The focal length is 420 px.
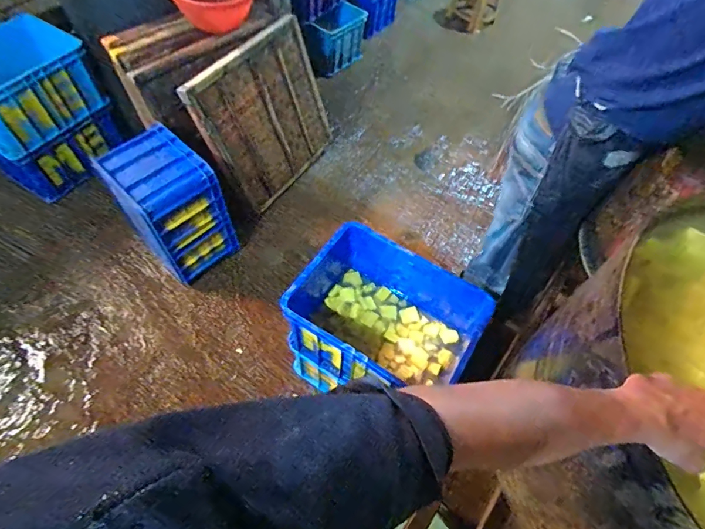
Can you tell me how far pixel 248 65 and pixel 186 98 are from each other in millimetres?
273

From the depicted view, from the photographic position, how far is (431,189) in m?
2.042

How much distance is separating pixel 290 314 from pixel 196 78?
3.067 feet

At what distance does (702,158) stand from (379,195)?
1.318 metres

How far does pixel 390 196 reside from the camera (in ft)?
6.510

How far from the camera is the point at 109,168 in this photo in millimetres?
1399

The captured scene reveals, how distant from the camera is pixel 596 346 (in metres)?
0.512

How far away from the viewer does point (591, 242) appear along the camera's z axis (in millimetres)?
1070

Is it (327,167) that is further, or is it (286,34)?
(327,167)

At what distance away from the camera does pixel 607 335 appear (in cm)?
49.4

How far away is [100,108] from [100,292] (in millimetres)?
824

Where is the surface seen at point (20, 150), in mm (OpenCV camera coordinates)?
(-1266, -435, 1587)

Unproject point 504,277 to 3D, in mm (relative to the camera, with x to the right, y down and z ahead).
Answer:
(416, 34, 1137)

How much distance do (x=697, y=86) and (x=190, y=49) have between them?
1.462 meters

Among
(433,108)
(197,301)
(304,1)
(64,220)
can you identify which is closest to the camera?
(197,301)

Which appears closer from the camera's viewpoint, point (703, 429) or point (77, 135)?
point (703, 429)

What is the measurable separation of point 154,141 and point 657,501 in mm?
1526

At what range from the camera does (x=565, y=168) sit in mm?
867

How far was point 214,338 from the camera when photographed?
5.023 feet

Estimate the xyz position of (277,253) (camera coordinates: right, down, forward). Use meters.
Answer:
(-0.321, -0.046, 1.772)

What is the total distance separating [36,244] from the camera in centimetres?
169.7

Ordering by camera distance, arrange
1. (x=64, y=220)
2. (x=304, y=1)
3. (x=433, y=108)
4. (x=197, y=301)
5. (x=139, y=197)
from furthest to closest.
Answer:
1. (x=433, y=108)
2. (x=304, y=1)
3. (x=64, y=220)
4. (x=197, y=301)
5. (x=139, y=197)

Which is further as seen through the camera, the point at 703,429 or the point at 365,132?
the point at 365,132
